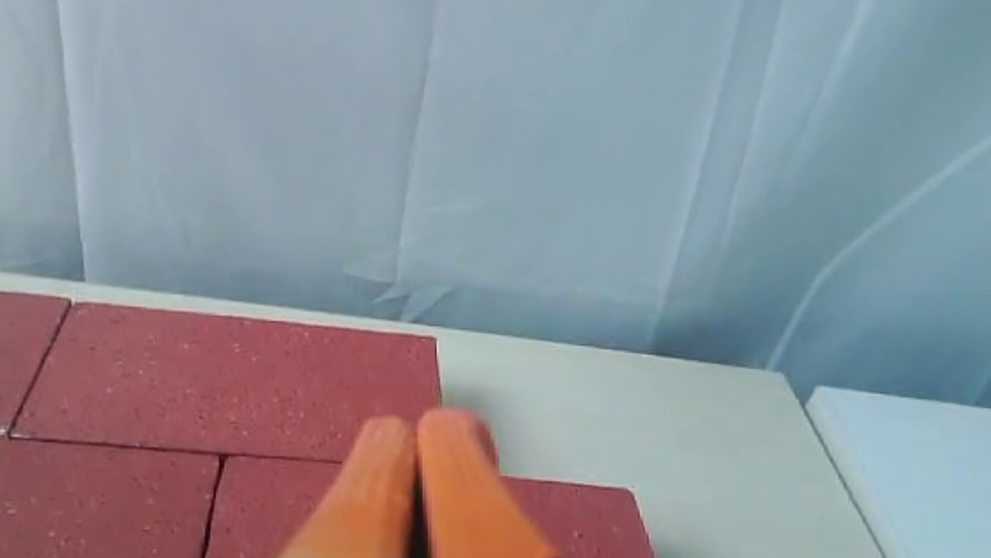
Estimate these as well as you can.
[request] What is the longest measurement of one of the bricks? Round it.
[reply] 23 cm
